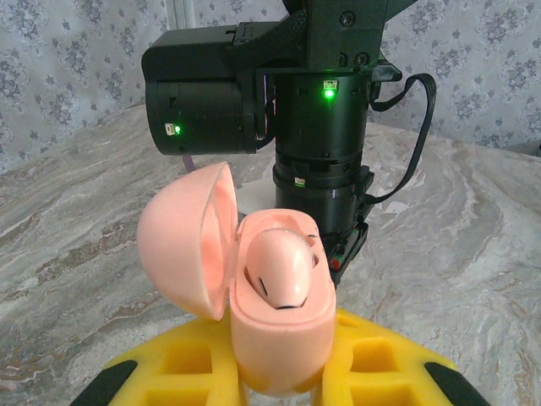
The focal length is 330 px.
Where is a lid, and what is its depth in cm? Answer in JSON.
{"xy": [187, 228], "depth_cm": 5.6}
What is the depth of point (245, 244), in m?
0.073
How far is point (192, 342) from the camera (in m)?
0.068
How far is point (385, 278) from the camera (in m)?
0.328
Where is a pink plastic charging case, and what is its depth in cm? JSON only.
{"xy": [192, 247], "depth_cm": 5.4}
